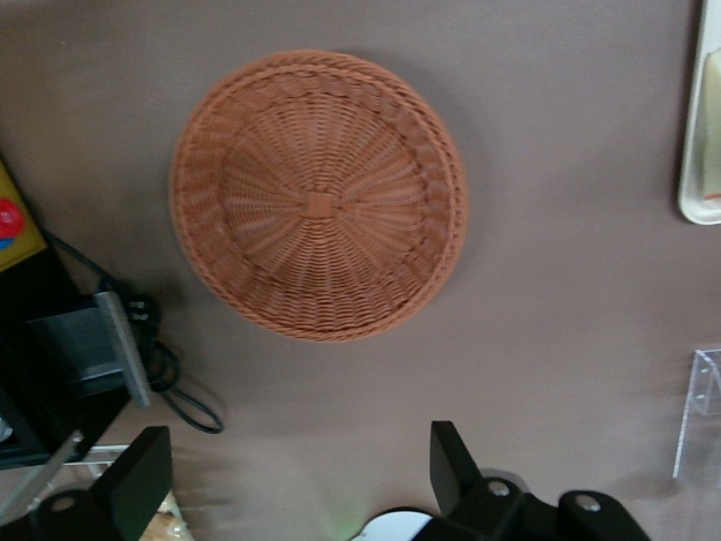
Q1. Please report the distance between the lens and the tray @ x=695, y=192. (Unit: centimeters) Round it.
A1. about 45 centimeters

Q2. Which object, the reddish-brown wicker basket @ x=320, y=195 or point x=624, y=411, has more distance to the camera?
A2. point x=624, y=411

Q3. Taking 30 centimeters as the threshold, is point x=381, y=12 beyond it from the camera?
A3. yep

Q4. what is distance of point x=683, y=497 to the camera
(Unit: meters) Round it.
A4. about 0.64 meters

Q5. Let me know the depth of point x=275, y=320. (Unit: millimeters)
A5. about 502 millimeters

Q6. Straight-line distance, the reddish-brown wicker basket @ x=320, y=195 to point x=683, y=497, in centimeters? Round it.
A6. about 68 centimeters

